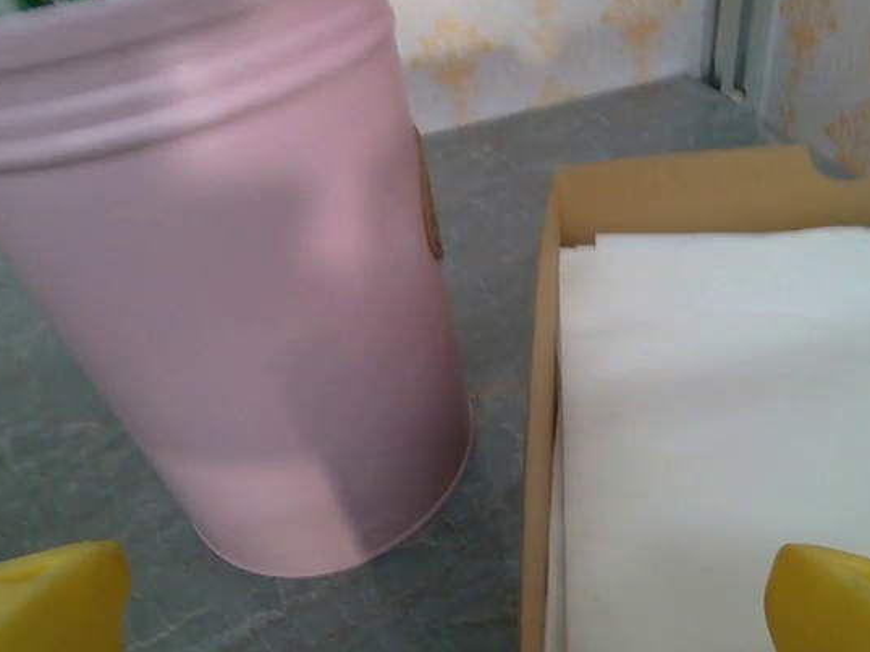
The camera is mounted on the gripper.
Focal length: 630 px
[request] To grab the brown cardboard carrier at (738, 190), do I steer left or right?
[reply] Right.
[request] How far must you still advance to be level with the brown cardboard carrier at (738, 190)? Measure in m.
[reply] About 0.165 meters.
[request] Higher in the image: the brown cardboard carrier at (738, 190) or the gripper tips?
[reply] The brown cardboard carrier at (738, 190).
